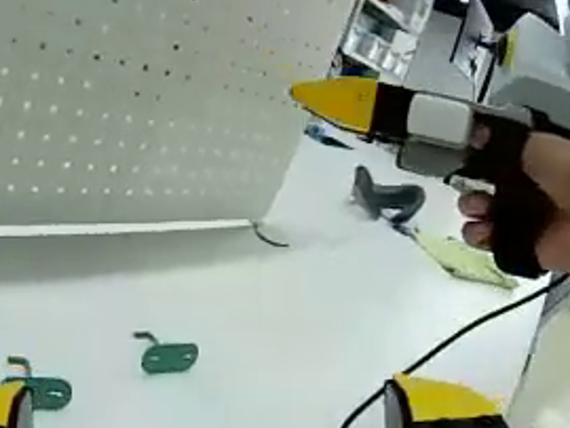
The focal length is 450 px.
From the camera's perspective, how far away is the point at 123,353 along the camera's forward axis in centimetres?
30.0

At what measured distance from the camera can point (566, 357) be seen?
9.479 feet

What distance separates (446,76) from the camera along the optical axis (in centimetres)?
503.2

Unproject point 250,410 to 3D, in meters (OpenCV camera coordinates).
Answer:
(-0.020, 0.143, 0.304)

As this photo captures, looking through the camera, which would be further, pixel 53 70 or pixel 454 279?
pixel 454 279

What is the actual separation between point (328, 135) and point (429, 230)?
85.4 cm

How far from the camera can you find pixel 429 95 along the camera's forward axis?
0.720ft

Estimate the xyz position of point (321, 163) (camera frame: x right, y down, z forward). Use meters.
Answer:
(0.103, -0.138, 1.228)

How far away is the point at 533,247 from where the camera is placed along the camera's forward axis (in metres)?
0.232

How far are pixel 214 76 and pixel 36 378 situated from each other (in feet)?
1.095

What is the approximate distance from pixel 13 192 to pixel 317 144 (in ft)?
3.966

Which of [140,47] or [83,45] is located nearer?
[83,45]

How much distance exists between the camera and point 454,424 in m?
0.088

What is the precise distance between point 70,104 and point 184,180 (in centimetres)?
17.1

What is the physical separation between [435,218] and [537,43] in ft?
3.268

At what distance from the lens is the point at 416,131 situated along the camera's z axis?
224 mm

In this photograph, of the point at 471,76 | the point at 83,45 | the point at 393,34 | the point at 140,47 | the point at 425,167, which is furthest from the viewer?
the point at 393,34

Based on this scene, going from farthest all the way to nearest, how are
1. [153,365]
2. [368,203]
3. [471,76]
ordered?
1. [471,76]
2. [368,203]
3. [153,365]

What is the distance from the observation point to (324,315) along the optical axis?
1.559 ft

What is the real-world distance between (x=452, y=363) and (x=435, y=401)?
43.7 centimetres

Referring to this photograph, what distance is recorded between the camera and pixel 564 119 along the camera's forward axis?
218 mm

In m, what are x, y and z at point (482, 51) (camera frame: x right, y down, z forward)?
(1.093, -0.827, 2.122)

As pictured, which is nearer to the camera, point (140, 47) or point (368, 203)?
point (140, 47)
